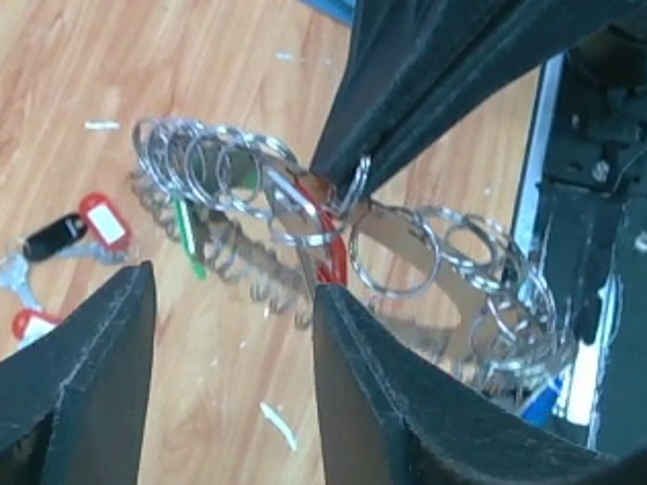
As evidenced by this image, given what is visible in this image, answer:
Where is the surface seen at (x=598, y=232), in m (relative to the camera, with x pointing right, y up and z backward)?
(0.172, 0.007, -0.528)

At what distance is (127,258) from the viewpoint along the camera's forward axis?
53.5cm

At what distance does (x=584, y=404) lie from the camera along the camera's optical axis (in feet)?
1.621

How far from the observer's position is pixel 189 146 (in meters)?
0.200

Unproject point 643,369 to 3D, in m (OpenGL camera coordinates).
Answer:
(0.187, -0.074, -0.498)

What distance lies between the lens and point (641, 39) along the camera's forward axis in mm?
455

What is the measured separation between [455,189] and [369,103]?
37.8 cm

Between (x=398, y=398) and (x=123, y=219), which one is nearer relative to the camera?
(x=398, y=398)

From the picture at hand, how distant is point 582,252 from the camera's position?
1.721 feet

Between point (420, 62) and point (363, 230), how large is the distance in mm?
52

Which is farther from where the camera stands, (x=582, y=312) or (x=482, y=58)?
(x=582, y=312)

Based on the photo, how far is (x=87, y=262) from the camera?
53.5cm

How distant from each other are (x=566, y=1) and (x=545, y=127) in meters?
0.416

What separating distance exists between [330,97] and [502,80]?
0.411 meters

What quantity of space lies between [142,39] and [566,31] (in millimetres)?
486

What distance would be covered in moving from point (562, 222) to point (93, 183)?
1.041 feet

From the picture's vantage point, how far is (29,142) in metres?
0.568

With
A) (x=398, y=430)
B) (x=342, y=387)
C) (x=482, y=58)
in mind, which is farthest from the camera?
(x=482, y=58)

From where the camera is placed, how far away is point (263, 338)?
1.688 ft

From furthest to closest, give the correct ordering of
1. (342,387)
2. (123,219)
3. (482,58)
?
(123,219) > (482,58) > (342,387)

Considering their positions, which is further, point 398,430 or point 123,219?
point 123,219

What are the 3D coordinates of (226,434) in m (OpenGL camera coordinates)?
(-0.061, -0.118, -0.496)

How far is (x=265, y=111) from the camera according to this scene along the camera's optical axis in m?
0.567
